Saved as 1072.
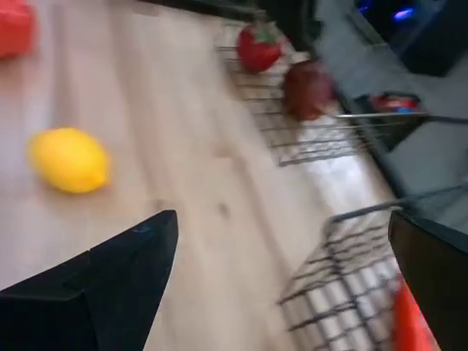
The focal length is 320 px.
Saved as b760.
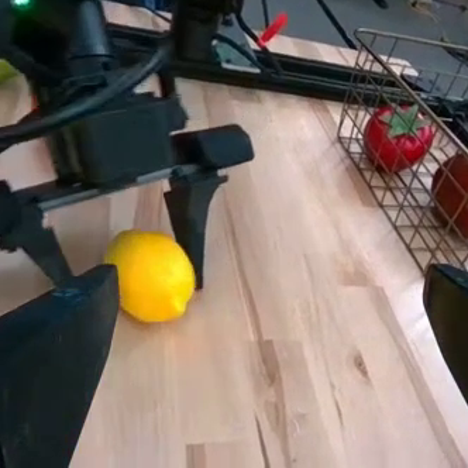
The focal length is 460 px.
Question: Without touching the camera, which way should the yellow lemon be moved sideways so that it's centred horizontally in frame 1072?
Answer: right

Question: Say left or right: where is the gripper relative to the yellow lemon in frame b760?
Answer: right

